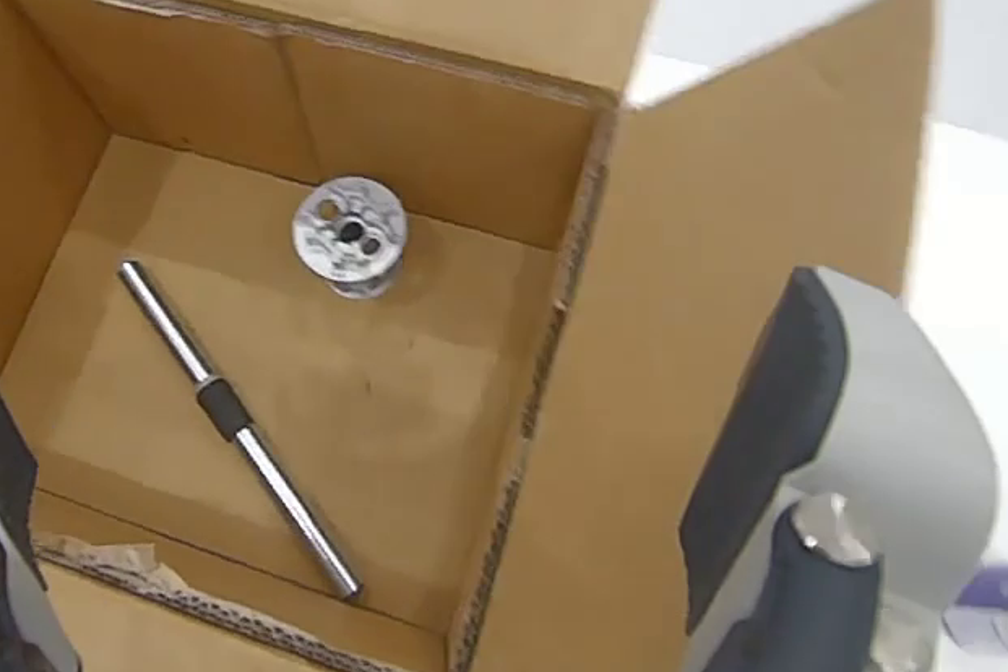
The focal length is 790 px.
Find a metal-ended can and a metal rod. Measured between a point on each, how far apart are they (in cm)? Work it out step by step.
Metal-ended can: pixel (353, 219), depth ≈ 41.6 cm
Metal rod: pixel (215, 392), depth ≈ 42.3 cm
Gap across the image ≈ 11.7 cm
Depth gap = 42.3 − 41.6 = 0.7 cm
Distance = √(gap across the image² + depth gap²) = √(11.7² + 0.7²) = 11.7 cm
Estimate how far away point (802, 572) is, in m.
0.07
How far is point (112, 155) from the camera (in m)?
0.50
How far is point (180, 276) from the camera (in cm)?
46.6
